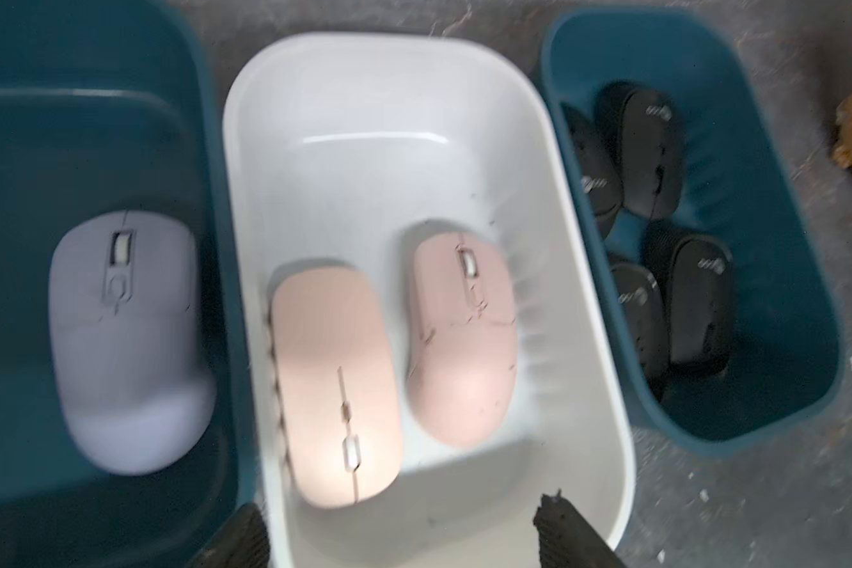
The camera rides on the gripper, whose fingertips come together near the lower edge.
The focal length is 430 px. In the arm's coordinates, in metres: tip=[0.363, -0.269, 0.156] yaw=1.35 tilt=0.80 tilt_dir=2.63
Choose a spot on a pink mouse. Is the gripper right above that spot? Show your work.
Pink mouse: at (463, 316)
Going straight down, the gripper lands at: (335, 477)
Offset right in the image ≈ 0.059 m
Offset up in the image ≈ 0.072 m
Image right, in the arm's axes = (cos(yaw), sin(yaw)) = (cos(1.35), sin(1.35)) = (0.219, 0.976)
Image up, in the arm's axes = (-sin(yaw), cos(yaw)) = (-0.976, 0.219)
Move = offset right × image right + offset up × image up = 0.059 × (0.219, 0.976) + 0.072 × (-0.976, 0.219) = (-0.057, 0.073) m
Target = tip + move = (0.363, -0.269) + (-0.057, 0.073) = (0.306, -0.196) m
Length of the move = √((-0.057)² + 0.073²) = 0.093 m
Lined up (within 0.02 m)? 0.093 ≥ 0.02, so no
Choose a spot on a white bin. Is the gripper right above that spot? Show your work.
White bin: at (390, 141)
Going straight down, the gripper lands at: (335, 477)
Offset right in the image ≈ 0.027 m
Offset up in the image ≈ 0.178 m
Image right, in the arm's axes = (cos(yaw), sin(yaw)) = (cos(1.35), sin(1.35)) = (0.219, 0.976)
Image up, in the arm's axes = (-sin(yaw), cos(yaw)) = (-0.976, 0.219)
Move = offset right × image right + offset up × image up = 0.027 × (0.219, 0.976) + 0.178 × (-0.976, 0.219) = (-0.168, 0.065) m
Target = tip + move = (0.363, -0.269) + (-0.168, 0.065) = (0.195, -0.204) m
Length of the move = √((-0.168)² + 0.065²) = 0.180 m
Lined up (within 0.02 m)? 0.180 ≥ 0.02, so no
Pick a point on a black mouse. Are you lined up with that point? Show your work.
Black mouse: at (638, 119)
Going straight down, the gripper lands at: (335, 477)
Offset right in the image ≈ 0.196 m
Offset up in the image ≈ 0.210 m
Image right, in the arm's axes = (cos(yaw), sin(yaw)) = (cos(1.35), sin(1.35)) = (0.219, 0.976)
Image up, in the arm's axes = (-sin(yaw), cos(yaw)) = (-0.976, 0.219)
Move = offset right × image right + offset up × image up = 0.196 × (0.219, 0.976) + 0.210 × (-0.976, 0.219) = (-0.162, 0.237) m
Target = tip + move = (0.363, -0.269) + (-0.162, 0.237) = (0.201, -0.032) m
Length of the move = √((-0.162)² + 0.237²) = 0.287 m
Lined up (within 0.02 m)? 0.287 ≥ 0.02, so no
